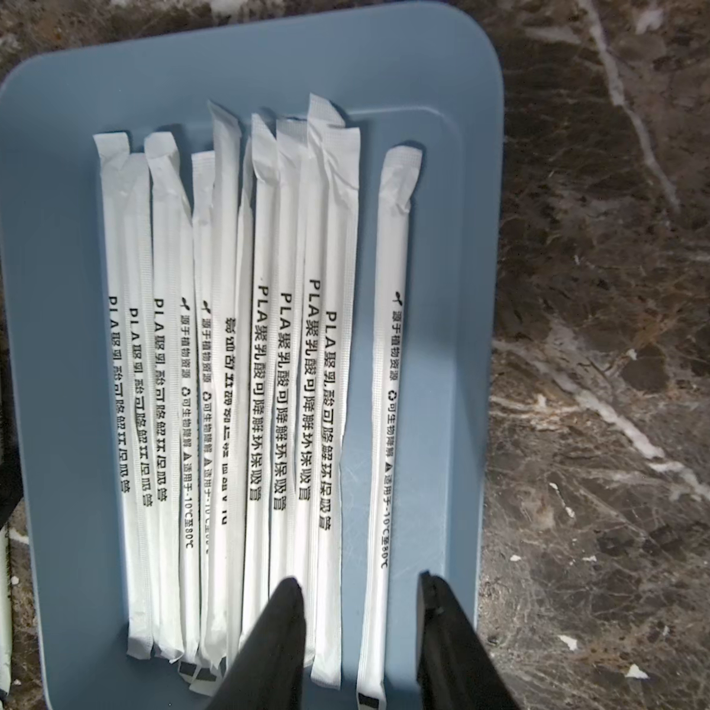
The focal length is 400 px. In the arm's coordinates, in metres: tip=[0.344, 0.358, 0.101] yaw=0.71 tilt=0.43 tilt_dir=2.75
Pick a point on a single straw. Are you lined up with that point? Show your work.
Single straw: at (393, 369)
Going straight down, the gripper lands at: (395, 475)
Offset right in the image ≈ -0.002 m
Offset up in the image ≈ 0.042 m
Image right, in the arm's axes = (cos(yaw), sin(yaw)) = (cos(0.71), sin(0.71)) = (0.758, 0.652)
Image up, in the arm's axes = (-sin(yaw), cos(yaw)) = (-0.652, 0.758)
Move = offset right * image right + offset up * image up = -0.002 * (0.758, 0.652) + 0.042 * (-0.652, 0.758) = (-0.029, 0.031) m
New position = tip + move = (0.344, 0.358) + (-0.029, 0.031) = (0.315, 0.389) m
Distance to move = sqrt((-0.029)^2 + 0.031^2) = 0.042 m
Lined up (within 0.02 m)? 0.042 >= 0.02, so no
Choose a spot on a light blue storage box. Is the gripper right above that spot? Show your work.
Light blue storage box: at (51, 307)
Going straight down, the gripper lands at: (395, 475)
Offset right in the image ≈ -0.146 m
Offset up in the image ≈ 0.066 m
Image right, in the arm's axes = (cos(yaw), sin(yaw)) = (cos(0.71), sin(0.71)) = (0.758, 0.652)
Image up, in the arm's axes = (-sin(yaw), cos(yaw)) = (-0.652, 0.758)
Move = offset right * image right + offset up * image up = -0.146 * (0.758, 0.652) + 0.066 * (-0.652, 0.758) = (-0.154, -0.045) m
New position = tip + move = (0.344, 0.358) + (-0.154, -0.045) = (0.190, 0.313) m
Distance to move = sqrt((-0.154)^2 + (-0.045)^2) = 0.160 m
Lined up (within 0.02 m)? 0.160 >= 0.02, so no
